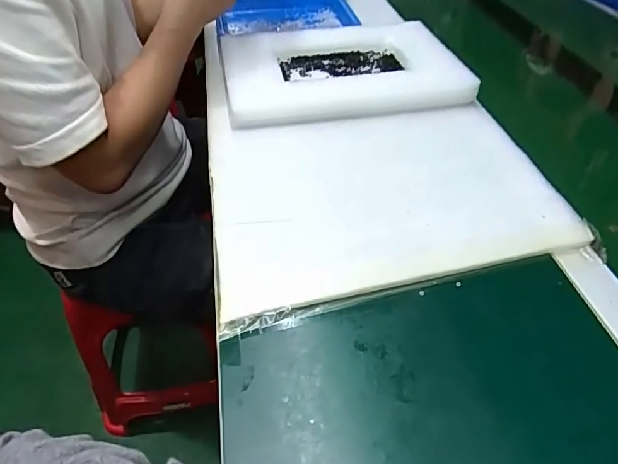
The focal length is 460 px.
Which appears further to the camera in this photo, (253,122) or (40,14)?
(253,122)

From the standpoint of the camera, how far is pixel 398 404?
31.2 cm

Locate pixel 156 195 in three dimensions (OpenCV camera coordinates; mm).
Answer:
(-221, -53, 663)

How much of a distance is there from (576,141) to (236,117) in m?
0.778

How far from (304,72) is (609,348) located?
0.443 meters

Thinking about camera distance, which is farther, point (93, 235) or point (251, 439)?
point (93, 235)

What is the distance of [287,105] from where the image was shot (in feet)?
1.740

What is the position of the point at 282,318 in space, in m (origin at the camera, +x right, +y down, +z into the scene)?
(-0.021, 0.068, 0.361)

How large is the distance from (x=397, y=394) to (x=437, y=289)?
0.336 ft

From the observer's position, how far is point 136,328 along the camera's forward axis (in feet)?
3.988

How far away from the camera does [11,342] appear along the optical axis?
130.6cm

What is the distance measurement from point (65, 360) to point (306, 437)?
4.170 ft

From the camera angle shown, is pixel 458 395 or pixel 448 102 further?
pixel 448 102

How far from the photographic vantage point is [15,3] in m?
0.398

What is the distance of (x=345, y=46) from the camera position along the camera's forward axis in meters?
0.610

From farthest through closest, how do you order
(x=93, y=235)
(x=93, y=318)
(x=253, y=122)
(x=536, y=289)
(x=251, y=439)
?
1. (x=93, y=318)
2. (x=93, y=235)
3. (x=253, y=122)
4. (x=536, y=289)
5. (x=251, y=439)

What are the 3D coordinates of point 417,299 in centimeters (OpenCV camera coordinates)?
(8.9, 5.5, 37.4)

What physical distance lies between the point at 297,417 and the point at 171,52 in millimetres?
462

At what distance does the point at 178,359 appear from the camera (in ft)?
4.081

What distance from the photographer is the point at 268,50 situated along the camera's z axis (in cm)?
63.2

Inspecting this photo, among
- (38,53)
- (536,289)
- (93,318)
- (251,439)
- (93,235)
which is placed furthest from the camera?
(93,318)

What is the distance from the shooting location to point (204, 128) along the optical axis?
85.9 cm

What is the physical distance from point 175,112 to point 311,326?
0.584 meters
